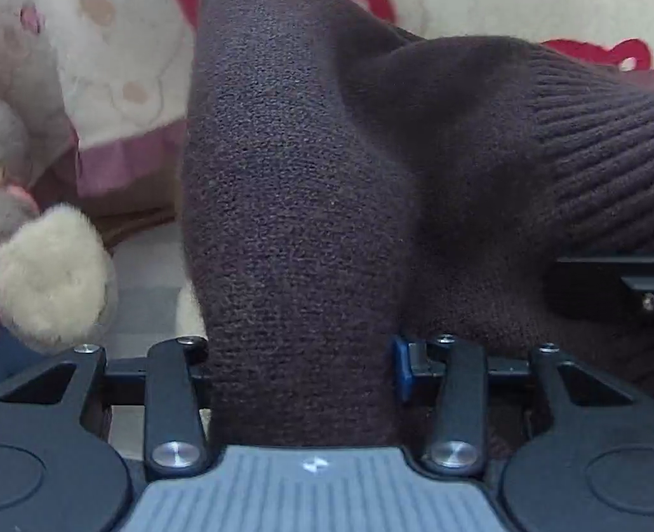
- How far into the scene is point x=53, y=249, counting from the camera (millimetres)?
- around 407mm
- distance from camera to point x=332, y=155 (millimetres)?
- around 131mm
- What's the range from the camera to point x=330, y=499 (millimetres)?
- around 62mm
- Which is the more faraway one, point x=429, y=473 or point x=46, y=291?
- point x=46, y=291
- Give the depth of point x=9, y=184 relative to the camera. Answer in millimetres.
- around 438mm
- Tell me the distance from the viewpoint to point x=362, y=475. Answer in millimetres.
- around 67mm
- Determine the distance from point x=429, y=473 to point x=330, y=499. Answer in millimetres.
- around 16mm
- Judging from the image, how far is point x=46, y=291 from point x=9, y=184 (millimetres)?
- around 155mm
